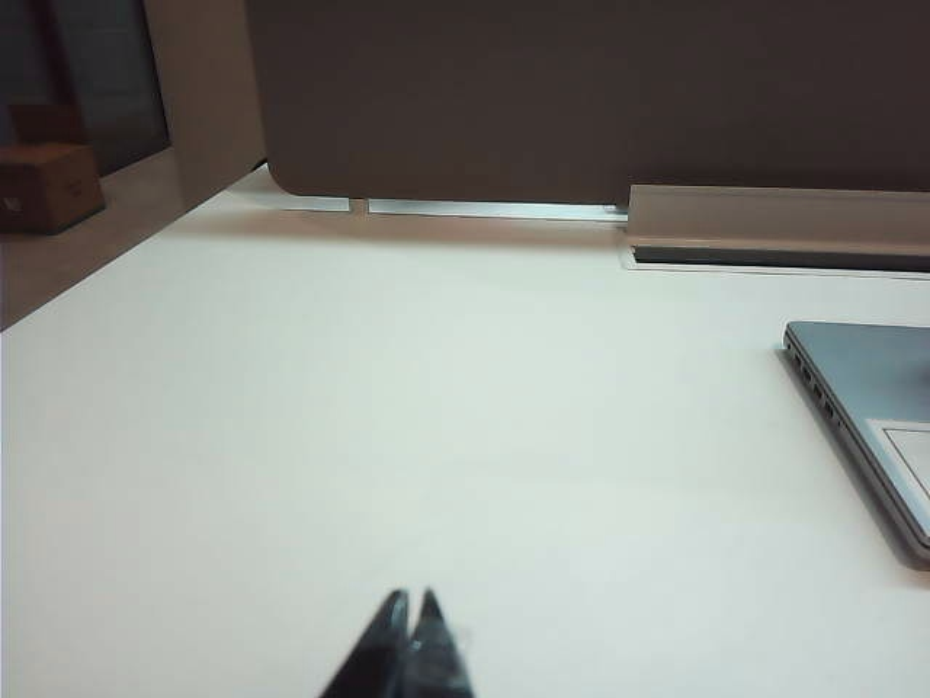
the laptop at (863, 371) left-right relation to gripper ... Right.
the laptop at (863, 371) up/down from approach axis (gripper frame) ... Down 0.141 m.
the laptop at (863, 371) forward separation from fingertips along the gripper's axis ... 0.308 m.
